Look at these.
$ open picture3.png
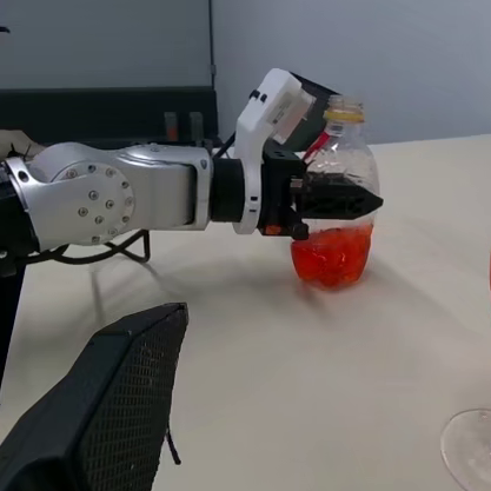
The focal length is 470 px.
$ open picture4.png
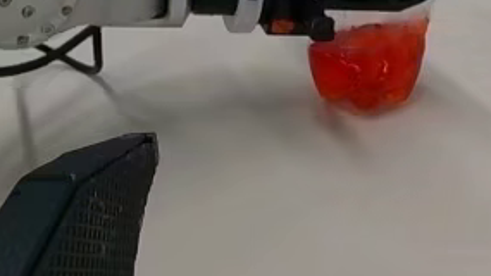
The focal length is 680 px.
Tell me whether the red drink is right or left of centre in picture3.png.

right

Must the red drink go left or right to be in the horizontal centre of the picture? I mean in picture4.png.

left

